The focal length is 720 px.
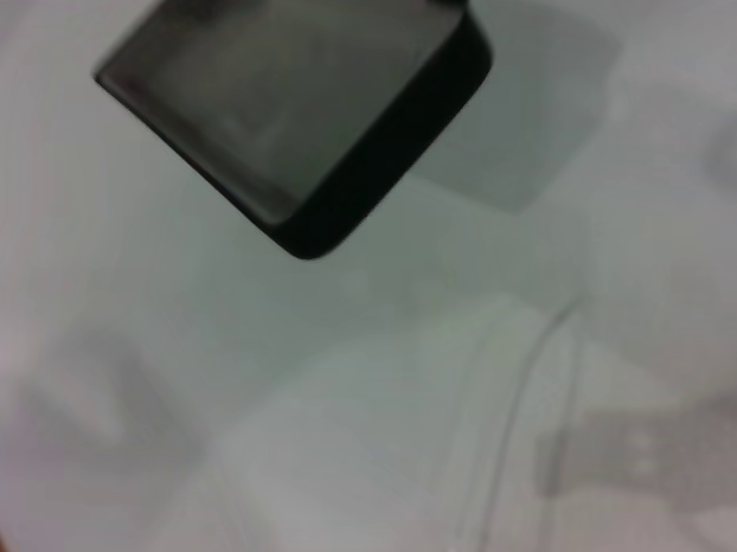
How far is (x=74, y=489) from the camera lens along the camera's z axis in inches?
14.41

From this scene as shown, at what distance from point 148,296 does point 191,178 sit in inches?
2.68

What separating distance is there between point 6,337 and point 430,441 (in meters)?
0.246

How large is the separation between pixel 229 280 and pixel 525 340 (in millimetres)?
153

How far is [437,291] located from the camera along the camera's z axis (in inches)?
12.91

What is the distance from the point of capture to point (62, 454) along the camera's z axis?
373 millimetres

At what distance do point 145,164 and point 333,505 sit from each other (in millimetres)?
215

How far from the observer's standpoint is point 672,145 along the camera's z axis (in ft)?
1.064

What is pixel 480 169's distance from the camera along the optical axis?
347 millimetres

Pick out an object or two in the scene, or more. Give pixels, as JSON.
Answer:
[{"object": "case", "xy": [308, 108]}]

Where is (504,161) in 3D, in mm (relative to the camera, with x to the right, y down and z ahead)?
(65, -55, 345)

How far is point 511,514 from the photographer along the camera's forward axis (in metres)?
0.293

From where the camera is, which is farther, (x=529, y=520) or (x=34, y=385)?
(x=34, y=385)

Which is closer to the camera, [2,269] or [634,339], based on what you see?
[634,339]

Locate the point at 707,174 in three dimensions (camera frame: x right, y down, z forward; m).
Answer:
(0.149, -0.044, 0.316)

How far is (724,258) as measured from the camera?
306 millimetres

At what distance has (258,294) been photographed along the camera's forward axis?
14.23 inches
